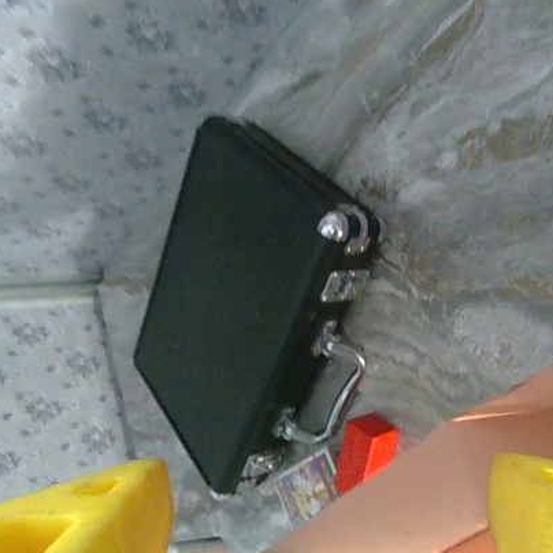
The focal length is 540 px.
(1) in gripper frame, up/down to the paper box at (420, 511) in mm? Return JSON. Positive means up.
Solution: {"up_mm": -77}
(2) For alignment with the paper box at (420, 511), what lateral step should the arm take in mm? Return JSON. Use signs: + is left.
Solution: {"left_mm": -32}
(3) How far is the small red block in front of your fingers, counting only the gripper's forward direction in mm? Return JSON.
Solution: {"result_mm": 238}
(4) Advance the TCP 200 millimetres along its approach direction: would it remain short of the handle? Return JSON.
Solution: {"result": true}
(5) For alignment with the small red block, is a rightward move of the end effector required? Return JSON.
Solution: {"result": true}
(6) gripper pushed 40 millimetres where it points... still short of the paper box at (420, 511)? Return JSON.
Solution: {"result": true}
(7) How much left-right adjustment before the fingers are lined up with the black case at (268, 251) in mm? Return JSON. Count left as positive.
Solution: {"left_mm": 42}
